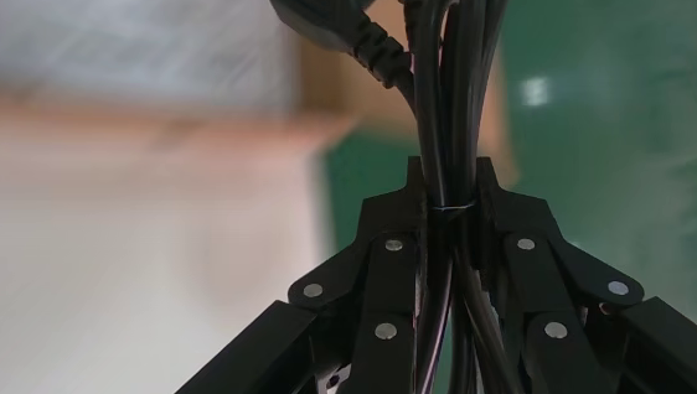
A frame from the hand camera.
shallower of point column 76, row 115 and point column 221, row 8 - point column 76, row 115
farther from viewpoint point column 448, row 119 vs point column 213, row 180 - point column 213, row 180
point column 371, row 278 observed depth - 10.0 centimetres
lens-to-point column 35, row 186 distance - 26.2 centimetres
point column 254, row 140 z distance from camera - 32.2 centimetres
point column 371, row 278–point column 76, row 115 distance - 19.7 centimetres
